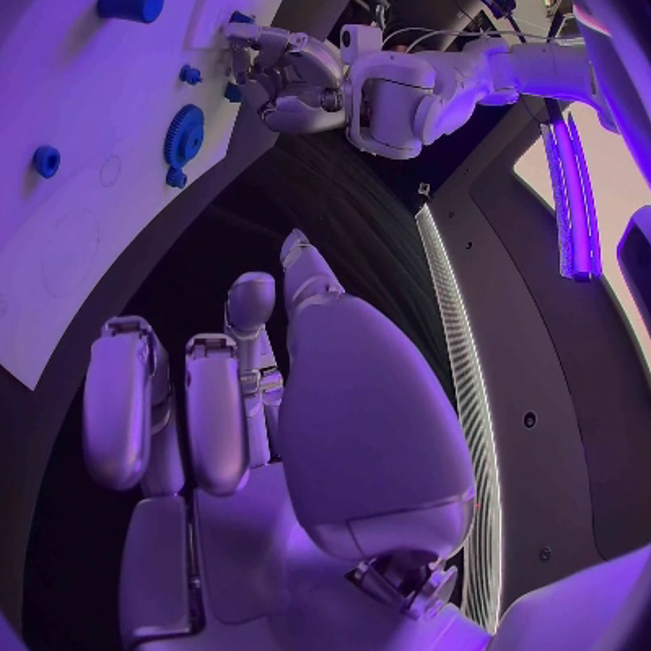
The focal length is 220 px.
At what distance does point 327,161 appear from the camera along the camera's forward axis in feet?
5.35

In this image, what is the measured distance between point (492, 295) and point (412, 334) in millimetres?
864

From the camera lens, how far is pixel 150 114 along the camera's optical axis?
116 mm

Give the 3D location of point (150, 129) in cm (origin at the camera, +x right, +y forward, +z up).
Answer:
(-15.2, 12.7, 14.4)

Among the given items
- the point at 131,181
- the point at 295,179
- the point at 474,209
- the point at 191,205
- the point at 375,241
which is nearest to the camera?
the point at 131,181

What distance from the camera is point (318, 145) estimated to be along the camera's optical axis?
168.3 cm

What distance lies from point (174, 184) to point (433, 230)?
273.9cm

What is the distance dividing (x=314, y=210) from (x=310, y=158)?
56.0cm

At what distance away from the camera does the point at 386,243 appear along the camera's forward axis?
1.62 meters

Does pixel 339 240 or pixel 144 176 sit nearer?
pixel 144 176

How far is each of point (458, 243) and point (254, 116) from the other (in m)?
2.27

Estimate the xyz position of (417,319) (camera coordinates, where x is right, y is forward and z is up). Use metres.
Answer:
(0.625, 1.429, 0.033)

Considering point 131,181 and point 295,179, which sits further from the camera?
point 295,179

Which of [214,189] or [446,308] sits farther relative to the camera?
[446,308]

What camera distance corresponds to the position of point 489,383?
4.157 ft

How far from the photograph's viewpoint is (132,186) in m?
0.14

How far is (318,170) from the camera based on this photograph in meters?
1.42

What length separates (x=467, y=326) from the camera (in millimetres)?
1565

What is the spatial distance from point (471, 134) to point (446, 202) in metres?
0.92

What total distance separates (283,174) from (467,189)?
225.7cm

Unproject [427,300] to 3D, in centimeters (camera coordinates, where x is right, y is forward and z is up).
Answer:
(84.0, 171.2, 16.8)

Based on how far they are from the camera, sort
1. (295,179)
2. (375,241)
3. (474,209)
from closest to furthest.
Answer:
1. (295,179)
2. (375,241)
3. (474,209)

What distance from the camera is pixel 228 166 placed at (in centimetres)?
38.4
